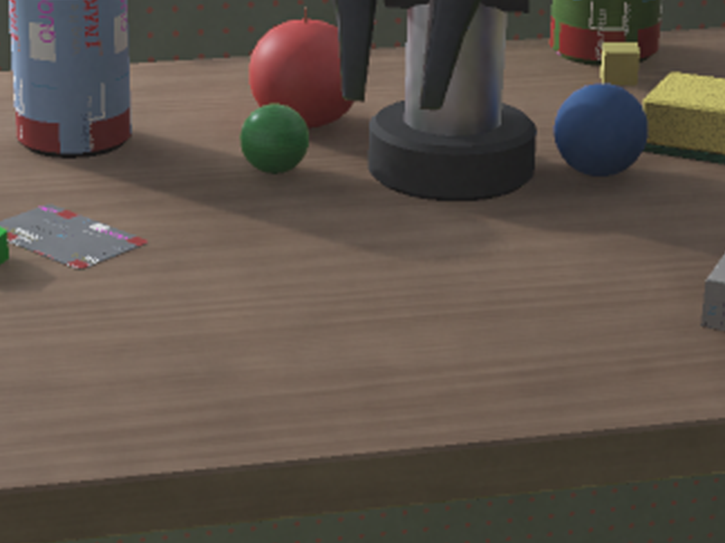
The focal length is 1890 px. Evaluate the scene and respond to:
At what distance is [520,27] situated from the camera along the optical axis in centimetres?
167.6

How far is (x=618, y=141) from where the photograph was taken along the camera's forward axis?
1.140 m

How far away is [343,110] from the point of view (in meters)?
1.231

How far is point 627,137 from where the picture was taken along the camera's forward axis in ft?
3.746

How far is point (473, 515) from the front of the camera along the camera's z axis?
6.136 feet

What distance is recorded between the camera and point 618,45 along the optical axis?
1.345 meters

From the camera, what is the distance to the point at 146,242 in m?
1.062

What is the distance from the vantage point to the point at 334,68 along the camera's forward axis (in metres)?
1.210

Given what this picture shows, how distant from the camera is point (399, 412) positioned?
2.898 feet
